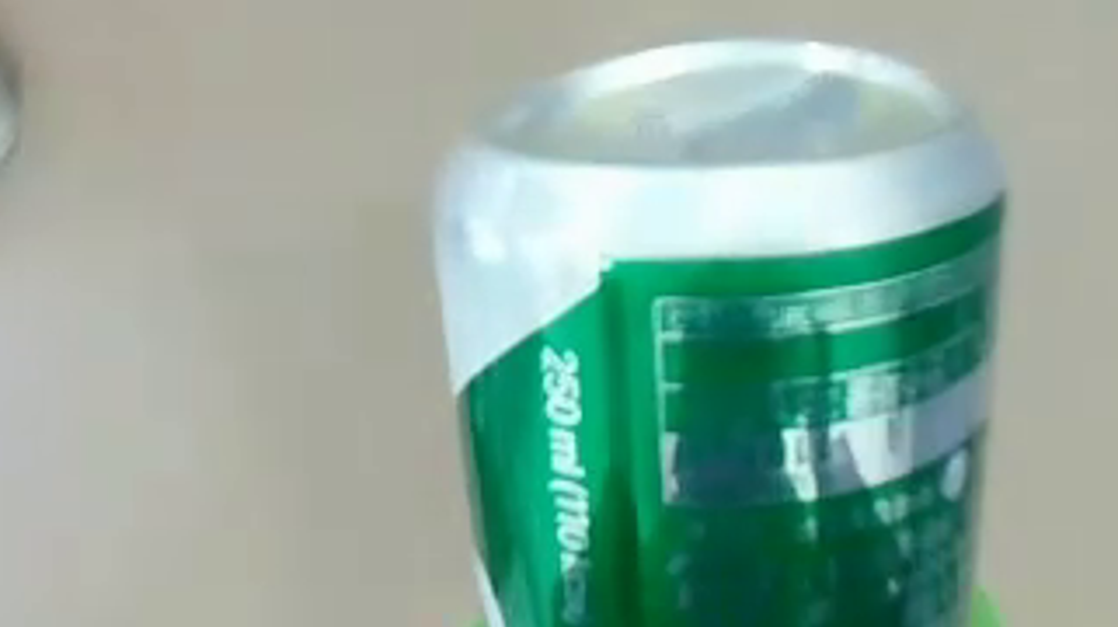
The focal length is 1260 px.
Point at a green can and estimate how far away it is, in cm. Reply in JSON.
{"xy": [729, 458], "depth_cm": 11.1}
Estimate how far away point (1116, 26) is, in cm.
33.6
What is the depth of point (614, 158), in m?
0.110
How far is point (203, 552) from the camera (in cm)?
57.0
